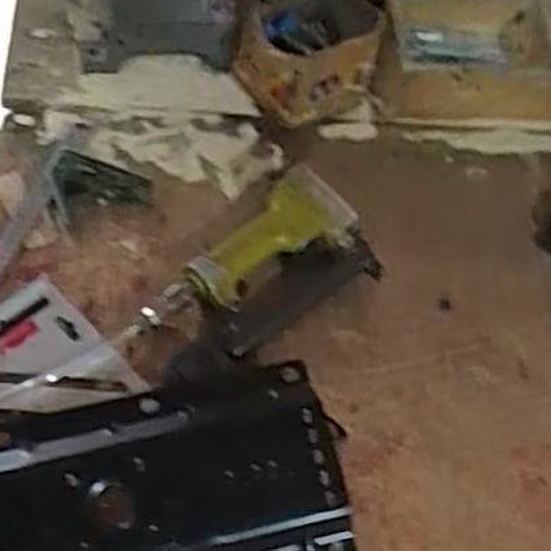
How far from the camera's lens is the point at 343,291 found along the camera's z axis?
2.500 ft

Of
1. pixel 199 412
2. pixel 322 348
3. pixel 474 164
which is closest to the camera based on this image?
pixel 199 412

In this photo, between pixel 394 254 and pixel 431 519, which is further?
pixel 394 254

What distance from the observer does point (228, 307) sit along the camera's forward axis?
74.1 centimetres

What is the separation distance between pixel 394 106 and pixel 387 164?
5.7 centimetres

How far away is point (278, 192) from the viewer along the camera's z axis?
2.565 feet

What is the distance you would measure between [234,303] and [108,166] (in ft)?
0.650

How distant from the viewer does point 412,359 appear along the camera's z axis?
74.8cm

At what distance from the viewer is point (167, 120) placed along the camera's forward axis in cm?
85.6

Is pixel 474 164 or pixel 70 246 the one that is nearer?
pixel 70 246

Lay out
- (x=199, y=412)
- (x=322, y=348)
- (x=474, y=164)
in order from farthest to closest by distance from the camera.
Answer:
1. (x=474, y=164)
2. (x=322, y=348)
3. (x=199, y=412)

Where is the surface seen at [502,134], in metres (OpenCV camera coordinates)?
(0.220, -0.134, 0.890)

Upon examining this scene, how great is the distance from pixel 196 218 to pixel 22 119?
21.9 centimetres

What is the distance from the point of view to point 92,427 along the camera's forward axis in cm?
62.5

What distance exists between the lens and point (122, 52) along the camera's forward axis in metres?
0.881

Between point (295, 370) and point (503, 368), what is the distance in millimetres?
200

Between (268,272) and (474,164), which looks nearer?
(268,272)

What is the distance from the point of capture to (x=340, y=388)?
721mm

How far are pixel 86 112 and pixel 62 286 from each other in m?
0.214

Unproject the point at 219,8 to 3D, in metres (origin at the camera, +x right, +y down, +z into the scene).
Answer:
(-0.061, -0.264, 0.883)

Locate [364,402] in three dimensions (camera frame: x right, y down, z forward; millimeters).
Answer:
(76, 111, 718)

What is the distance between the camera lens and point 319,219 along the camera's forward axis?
77.1 centimetres

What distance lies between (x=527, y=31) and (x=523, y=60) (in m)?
0.039
